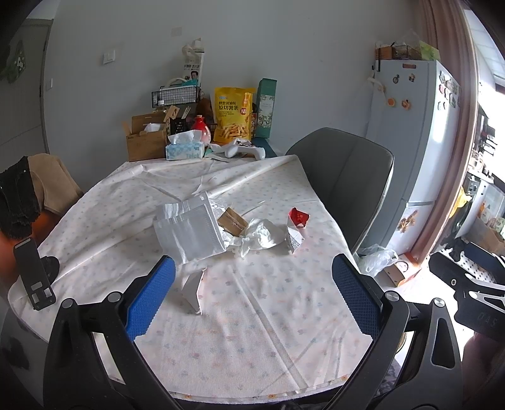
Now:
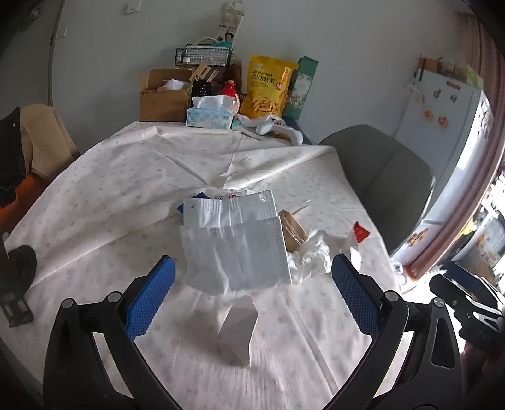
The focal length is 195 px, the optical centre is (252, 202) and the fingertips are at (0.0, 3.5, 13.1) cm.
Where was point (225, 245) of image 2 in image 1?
[178, 228]
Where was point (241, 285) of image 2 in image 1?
[193, 255]
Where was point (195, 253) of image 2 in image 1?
[163, 237]
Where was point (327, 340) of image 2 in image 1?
[268, 299]
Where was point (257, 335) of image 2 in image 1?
[209, 293]
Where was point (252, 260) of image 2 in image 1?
[196, 236]
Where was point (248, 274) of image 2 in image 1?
[195, 246]
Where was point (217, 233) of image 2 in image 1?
[173, 221]
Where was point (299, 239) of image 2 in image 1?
[240, 226]
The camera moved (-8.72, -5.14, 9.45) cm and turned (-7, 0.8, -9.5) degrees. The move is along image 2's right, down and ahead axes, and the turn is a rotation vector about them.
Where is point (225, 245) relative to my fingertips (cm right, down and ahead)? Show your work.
Same point in image 1: (178, 228)
Lens distortion: small
With the camera's turn undone = (178, 228) rotated by (7, -0.8, 9.5) degrees = (174, 191)
Disparity in y = 191 − 245 = -54 px
Pixels from centre = 191 − 202 = -11 px
Depth = (focal length × move down − pixels from centre × move ahead) / disparity = (195 × (-5.14) − (-11) × 9.45) / (-54) = (-1002.3 − (-103.95)) / (-54) = -898.35 / (-54) = 16.6 cm
Right of the camera ≈ -2.4 cm
Down from the camera ≈ 3.8 cm
From the fingertips = (right, down, depth) − fingertips = (-2.4, 3.8, 16.6) − (0.0, 3.5, 13.1) = (-2.4, 0.3, 3.5) cm
Between the fingers? no
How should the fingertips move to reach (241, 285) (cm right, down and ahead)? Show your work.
Same point in image 1: (193, 255)
Lens distortion: small
With the camera's turn undone = (193, 255) rotated by (7, -0.8, 9.5) degrees = (185, 220)
Disparity in y = 220 − 285 = -65 px
Pixels from centre = 220 − 202 = 18 px
Depth = (focal length × move down − pixels from centre × move ahead) / disparity = (195 × (-5.14) − 18 × 9.45) / (-65) = (-1002.3 − 170.1) / (-65) = -1172.4 / (-65) = 18.0 cm
Right of the camera ≈ -1.1 cm
Down from the camera ≈ 8.2 cm
From the fingertips = (right, down, depth) − fingertips = (-1.1, 8.2, 18.0) − (0.0, 3.5, 13.1) = (-1.1, 4.7, 4.9) cm
Between the fingers? no
